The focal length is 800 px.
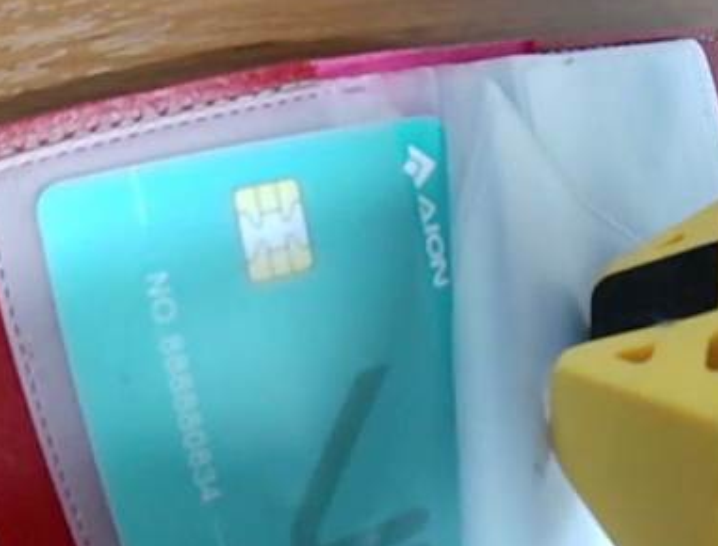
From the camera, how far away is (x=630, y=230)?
12.5cm

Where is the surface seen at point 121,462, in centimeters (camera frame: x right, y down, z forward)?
(-2.7, 2.1, 8.6)

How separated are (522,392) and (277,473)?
0.04 meters

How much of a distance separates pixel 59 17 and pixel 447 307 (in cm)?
6.3

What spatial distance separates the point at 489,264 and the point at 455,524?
0.120 feet

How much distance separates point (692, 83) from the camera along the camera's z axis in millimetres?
136

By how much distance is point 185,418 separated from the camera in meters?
0.09

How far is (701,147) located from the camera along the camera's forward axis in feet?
0.45

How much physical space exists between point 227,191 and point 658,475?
0.189ft

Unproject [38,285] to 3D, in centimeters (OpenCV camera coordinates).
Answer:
(-3.5, 0.1, 8.2)

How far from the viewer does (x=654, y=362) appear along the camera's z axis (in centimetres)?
8.1

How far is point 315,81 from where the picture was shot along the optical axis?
3.92 inches

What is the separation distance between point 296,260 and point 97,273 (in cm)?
2.5

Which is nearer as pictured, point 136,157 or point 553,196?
point 136,157

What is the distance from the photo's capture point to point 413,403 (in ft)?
0.34

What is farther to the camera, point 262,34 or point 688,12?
point 688,12

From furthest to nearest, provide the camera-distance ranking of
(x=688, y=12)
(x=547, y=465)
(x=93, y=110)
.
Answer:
(x=688, y=12) > (x=547, y=465) > (x=93, y=110)

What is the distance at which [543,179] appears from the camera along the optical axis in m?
0.11

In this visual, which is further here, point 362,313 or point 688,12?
point 688,12

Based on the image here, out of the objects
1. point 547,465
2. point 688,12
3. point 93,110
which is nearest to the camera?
point 93,110

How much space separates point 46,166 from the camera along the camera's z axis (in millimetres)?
83

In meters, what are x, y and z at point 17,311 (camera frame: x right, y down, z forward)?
(-0.037, 0.004, 0.081)

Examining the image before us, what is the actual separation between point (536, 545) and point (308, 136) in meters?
0.06
